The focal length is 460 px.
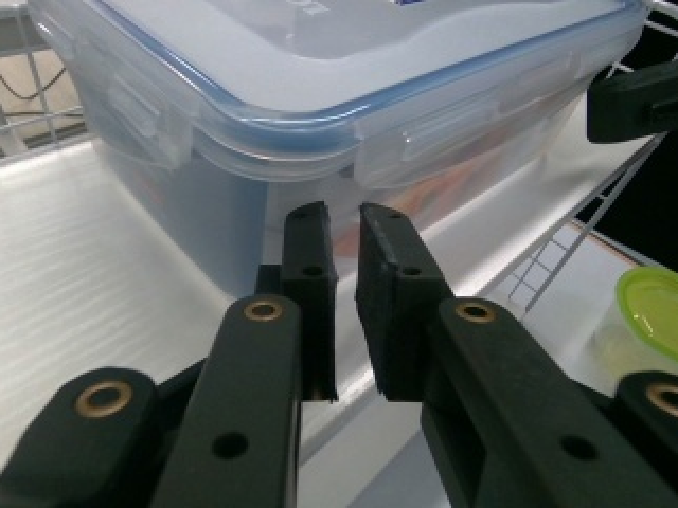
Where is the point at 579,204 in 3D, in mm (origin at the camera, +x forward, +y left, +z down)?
(208, -105, -22)

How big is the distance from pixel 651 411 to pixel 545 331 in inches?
15.66

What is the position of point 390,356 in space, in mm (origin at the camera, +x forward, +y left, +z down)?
(80, -9, 18)

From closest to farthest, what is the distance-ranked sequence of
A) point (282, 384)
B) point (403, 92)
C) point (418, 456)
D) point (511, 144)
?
point (282, 384) < point (403, 92) < point (511, 144) < point (418, 456)

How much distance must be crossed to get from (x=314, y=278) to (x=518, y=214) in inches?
5.66

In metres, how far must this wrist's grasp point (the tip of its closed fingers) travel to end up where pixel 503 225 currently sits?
0.101

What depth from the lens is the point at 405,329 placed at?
0.079 m

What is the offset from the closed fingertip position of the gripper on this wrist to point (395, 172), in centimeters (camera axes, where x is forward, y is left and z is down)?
(0.7, -1.1, -2.3)

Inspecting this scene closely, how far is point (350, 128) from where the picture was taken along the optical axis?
9.4 centimetres

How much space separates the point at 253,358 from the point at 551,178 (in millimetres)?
201

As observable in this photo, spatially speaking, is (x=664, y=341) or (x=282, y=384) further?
(x=664, y=341)

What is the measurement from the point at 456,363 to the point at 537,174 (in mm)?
183

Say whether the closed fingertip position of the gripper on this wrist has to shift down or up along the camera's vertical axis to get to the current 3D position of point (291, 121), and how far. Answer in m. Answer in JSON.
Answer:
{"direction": "up", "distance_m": 0.028}

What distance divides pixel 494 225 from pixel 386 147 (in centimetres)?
10.0

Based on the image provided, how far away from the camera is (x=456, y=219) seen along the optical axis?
0.633 ft

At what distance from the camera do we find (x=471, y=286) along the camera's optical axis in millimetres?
156

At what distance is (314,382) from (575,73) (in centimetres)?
16.1

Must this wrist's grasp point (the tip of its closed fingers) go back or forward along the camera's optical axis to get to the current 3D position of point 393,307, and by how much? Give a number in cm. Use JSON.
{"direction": "back", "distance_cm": 3.4}

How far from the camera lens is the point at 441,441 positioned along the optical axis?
7.3cm

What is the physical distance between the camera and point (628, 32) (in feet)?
0.619

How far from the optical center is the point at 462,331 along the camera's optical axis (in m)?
0.067

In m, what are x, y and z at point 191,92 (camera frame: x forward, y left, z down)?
(0.094, 0.031, -0.034)

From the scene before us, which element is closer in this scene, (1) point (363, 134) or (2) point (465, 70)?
(1) point (363, 134)

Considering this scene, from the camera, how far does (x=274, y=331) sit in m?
0.064

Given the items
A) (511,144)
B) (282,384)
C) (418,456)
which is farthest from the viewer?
(418,456)

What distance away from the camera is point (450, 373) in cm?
6.6

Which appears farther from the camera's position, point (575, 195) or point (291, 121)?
point (575, 195)
